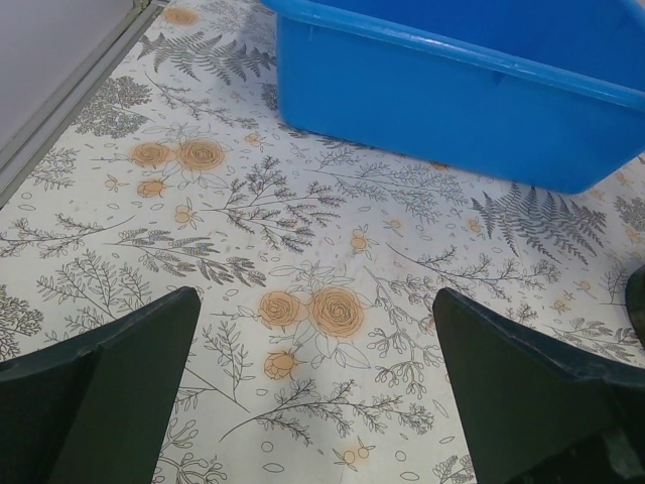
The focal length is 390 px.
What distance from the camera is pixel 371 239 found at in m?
0.323

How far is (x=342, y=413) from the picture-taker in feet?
0.781

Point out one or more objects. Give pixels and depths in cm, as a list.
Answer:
- blue tub (463,86): 30.6 cm

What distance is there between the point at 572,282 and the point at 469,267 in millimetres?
99

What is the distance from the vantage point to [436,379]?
263 mm

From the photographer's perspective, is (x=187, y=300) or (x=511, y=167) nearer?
(x=187, y=300)

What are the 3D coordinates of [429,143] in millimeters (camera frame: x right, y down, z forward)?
(98, -98, 368)

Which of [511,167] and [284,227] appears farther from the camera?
[511,167]

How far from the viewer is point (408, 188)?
0.369 m

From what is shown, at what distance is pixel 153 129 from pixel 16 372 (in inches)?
12.50

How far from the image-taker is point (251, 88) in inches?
16.09

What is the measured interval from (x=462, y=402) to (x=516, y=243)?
0.883 ft

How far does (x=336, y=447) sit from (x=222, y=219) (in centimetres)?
18.1

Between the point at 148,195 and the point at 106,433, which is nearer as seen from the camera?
the point at 106,433

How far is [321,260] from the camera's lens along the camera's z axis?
30.1cm

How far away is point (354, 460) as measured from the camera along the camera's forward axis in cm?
22.4

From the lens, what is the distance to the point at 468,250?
33.8cm

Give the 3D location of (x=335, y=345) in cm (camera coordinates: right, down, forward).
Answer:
(0.6, 6.5, 26.3)
